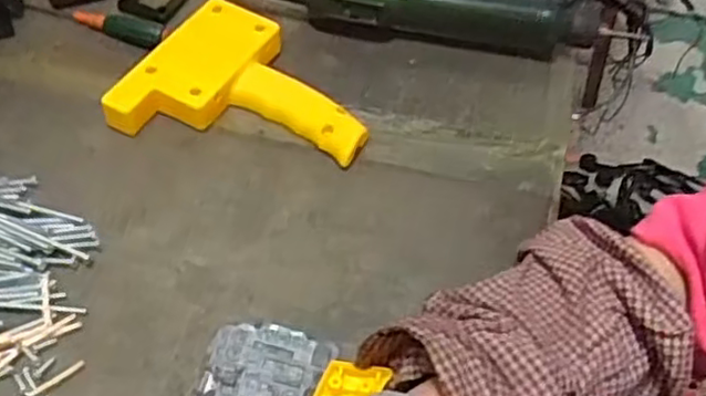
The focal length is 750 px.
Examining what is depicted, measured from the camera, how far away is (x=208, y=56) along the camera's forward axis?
20.11 inches

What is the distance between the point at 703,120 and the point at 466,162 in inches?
50.67

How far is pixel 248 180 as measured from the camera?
48.2 cm

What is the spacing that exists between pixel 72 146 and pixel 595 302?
0.336m

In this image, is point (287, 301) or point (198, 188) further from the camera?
point (198, 188)

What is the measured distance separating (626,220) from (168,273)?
3.634ft

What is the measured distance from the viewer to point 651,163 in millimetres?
1486

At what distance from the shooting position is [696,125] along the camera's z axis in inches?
62.27

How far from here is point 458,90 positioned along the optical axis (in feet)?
1.774

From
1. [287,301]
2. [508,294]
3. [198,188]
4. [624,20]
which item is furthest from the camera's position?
[624,20]

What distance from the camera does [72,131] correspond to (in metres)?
0.494

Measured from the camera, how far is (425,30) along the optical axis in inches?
21.81

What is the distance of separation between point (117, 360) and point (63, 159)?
0.148 meters

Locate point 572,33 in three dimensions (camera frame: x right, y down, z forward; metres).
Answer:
(0.160, -0.119, 0.551)

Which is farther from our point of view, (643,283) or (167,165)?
(167,165)

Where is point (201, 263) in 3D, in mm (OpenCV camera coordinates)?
(-91, 40, 444)

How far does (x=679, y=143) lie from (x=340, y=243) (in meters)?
1.291

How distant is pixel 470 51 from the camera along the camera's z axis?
0.560 meters

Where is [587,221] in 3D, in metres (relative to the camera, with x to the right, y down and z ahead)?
(0.132, 0.014, 0.423)

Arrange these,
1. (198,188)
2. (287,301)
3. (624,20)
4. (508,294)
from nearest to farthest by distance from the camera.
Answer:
(508,294)
(287,301)
(198,188)
(624,20)

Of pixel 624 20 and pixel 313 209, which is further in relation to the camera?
pixel 624 20

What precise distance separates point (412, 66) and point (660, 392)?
0.279 meters

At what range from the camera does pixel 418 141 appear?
512mm
